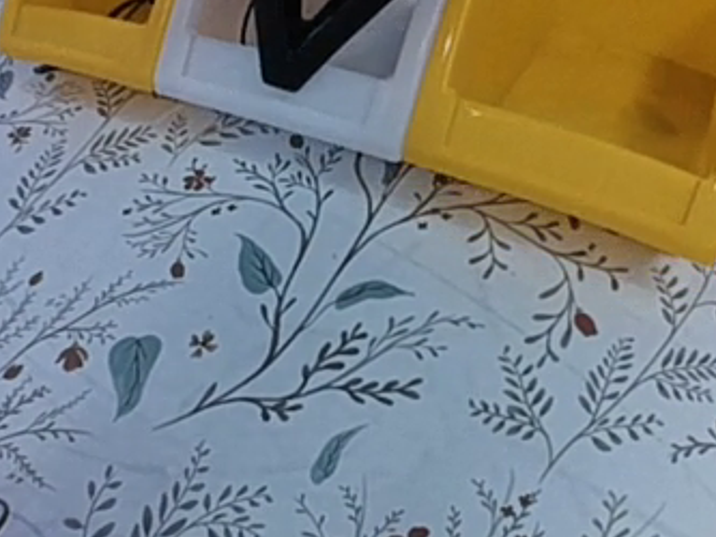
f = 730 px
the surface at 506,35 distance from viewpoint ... 304 mm.
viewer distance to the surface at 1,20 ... 346 mm.
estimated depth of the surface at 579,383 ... 232 mm.
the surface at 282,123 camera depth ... 282 mm.
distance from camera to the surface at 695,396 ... 225 mm.
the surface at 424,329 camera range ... 251 mm.
